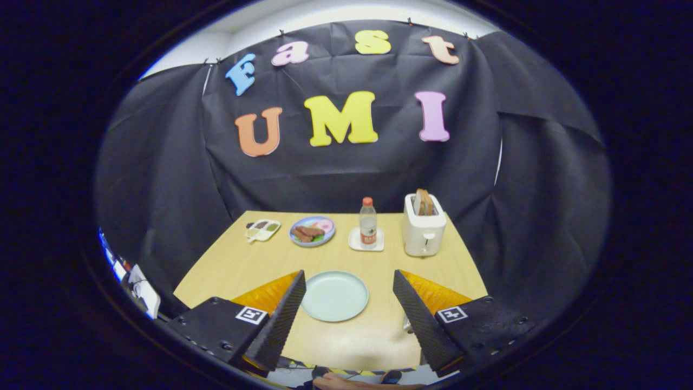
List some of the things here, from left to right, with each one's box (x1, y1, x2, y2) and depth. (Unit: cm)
colorful foam letter: [234, 107, 282, 157], 85.2 cm
blue oval plate: [289, 216, 336, 247], 79.7 cm
light green plate: [301, 270, 369, 322], 44.2 cm
colorful foam letter: [304, 91, 378, 146], 79.6 cm
white square tray: [349, 227, 384, 251], 68.1 cm
plastic bottle: [359, 197, 377, 249], 57.3 cm
white toaster: [402, 193, 447, 257], 51.5 cm
bread slice: [413, 188, 427, 216], 58.5 cm
colorful foam letter: [415, 92, 450, 141], 77.0 cm

